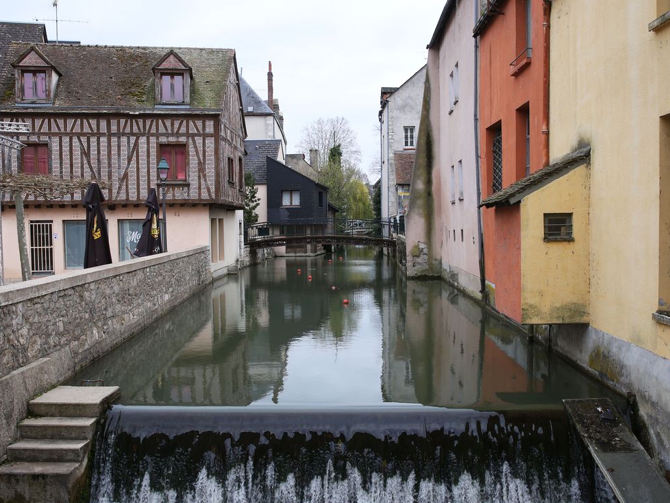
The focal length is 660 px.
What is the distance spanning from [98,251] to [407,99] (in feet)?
91.4

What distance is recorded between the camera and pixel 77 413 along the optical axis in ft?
22.4

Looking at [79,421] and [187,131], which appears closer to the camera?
[79,421]

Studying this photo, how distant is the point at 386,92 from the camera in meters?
42.2

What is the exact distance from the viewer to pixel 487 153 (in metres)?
14.8

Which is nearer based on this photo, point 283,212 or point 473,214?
point 473,214

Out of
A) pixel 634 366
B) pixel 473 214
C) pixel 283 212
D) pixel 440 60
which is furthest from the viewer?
pixel 283 212

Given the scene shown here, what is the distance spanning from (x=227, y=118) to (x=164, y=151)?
107 inches

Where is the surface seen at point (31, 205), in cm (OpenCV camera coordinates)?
(-1051, -158, 2310)

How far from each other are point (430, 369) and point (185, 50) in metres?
19.1

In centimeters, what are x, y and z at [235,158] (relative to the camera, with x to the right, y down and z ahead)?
(-402, -375, 2677)

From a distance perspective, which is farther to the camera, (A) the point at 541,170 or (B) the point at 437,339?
(B) the point at 437,339

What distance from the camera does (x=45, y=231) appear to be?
23.5 m

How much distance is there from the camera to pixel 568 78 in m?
8.88

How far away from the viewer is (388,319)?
1477cm

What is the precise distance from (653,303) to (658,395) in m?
0.86

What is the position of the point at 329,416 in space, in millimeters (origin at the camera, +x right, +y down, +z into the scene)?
(-59, 1690, 6702)

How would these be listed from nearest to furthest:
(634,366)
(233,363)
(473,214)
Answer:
(634,366), (233,363), (473,214)

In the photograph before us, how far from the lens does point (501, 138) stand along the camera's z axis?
1421cm

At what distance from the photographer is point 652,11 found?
6.25 m

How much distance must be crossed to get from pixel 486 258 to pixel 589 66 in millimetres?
6968

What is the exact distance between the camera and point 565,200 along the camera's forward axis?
794 centimetres

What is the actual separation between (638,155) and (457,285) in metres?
12.2
